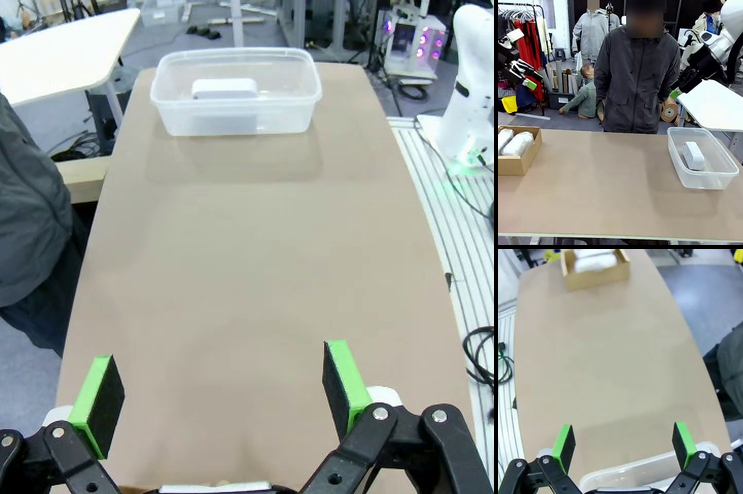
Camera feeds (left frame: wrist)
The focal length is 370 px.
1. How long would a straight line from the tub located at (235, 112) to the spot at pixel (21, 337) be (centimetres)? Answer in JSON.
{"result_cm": 140.6}
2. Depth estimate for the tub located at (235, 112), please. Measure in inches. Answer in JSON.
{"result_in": 26.5}
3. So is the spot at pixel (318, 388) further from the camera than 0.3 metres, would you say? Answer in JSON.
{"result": true}
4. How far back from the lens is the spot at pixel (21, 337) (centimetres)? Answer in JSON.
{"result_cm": 143.2}
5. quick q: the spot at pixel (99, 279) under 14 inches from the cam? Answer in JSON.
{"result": false}
